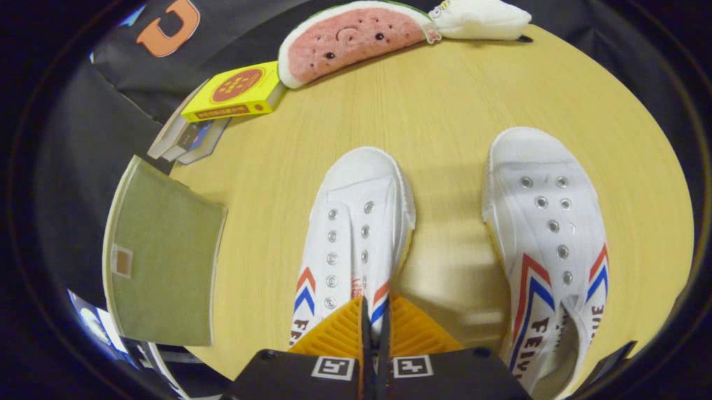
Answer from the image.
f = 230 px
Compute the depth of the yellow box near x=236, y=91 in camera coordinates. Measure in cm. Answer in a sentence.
Seen from the camera, the yellow box near x=236, y=91 lies at a depth of 37.7 centimetres.
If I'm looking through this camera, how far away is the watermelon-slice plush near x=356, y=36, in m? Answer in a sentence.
The camera sees the watermelon-slice plush near x=356, y=36 at a depth of 0.274 metres.
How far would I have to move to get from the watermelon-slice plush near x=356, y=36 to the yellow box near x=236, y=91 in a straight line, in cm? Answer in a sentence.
From the watermelon-slice plush near x=356, y=36 to the yellow box near x=236, y=91 it is 27.5 centimetres.
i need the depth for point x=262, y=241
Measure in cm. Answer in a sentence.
The range from the camera to point x=262, y=241 is 26.1 centimetres.
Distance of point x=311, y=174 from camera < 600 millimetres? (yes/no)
yes
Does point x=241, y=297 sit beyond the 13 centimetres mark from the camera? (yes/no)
yes
